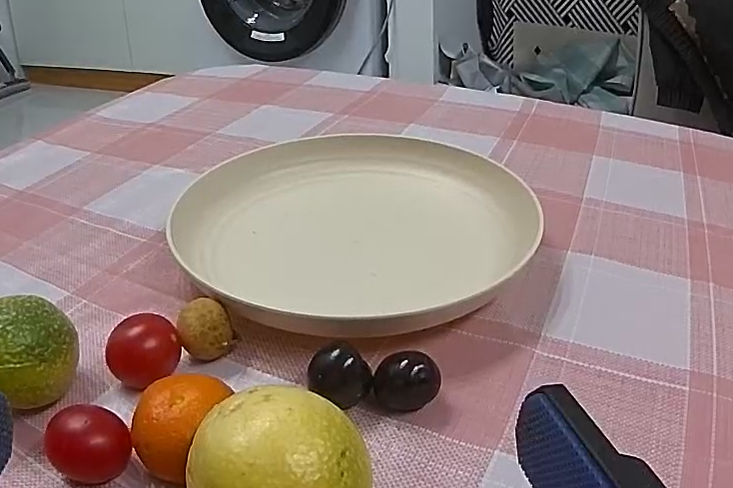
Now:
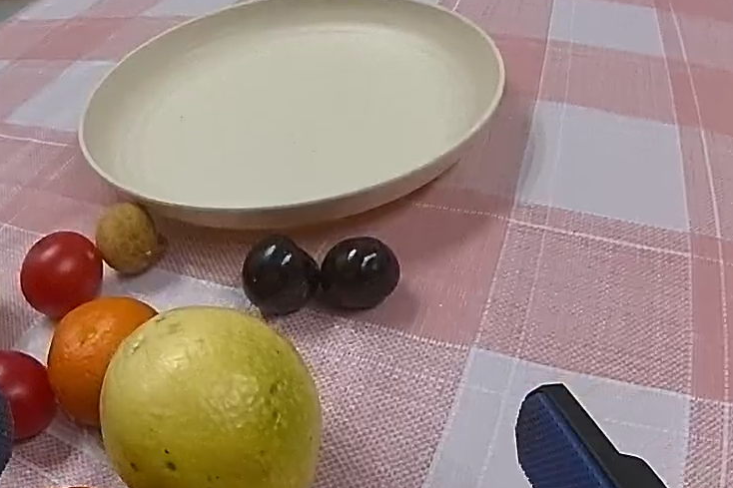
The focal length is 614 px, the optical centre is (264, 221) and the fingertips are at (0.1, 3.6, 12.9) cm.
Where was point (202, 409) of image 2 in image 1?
[287, 463]
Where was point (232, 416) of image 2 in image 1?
[310, 470]
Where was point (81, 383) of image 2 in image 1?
[166, 440]
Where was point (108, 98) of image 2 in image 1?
[192, 204]
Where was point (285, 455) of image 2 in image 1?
out of view
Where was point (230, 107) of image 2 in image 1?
[299, 229]
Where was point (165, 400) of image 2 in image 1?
[257, 452]
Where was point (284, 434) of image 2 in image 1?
out of view
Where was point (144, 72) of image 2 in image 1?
[225, 186]
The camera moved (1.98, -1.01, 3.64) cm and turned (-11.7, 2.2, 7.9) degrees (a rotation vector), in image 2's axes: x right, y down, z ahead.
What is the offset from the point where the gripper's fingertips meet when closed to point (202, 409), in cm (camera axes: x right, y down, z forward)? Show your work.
In image 1: (287, 463)
Lens distortion: too large to triangulate
Depth ≈ 12.9 cm
Right of the camera ≈ -1.3 cm
Down from the camera ≈ 4.1 cm
From the fingertips = (right, down, depth) - fingertips = (-1.3, 4.1, 12.9) - (0.1, 3.6, 12.9) = (-1.4, 0.5, 0.0) cm
Between the fingers? yes
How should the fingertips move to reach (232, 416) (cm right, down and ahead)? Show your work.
In image 1: (310, 470)
Lens distortion: too large to triangulate
Depth ≈ 12.9 cm
Right of the camera ≈ -0.7 cm
Down from the camera ≈ 4.3 cm
From the fingertips = (right, down, depth) - fingertips = (-0.7, 4.3, 12.9) - (0.1, 3.6, 12.9) = (-0.8, 0.7, 0.0) cm
Between the fingers? yes
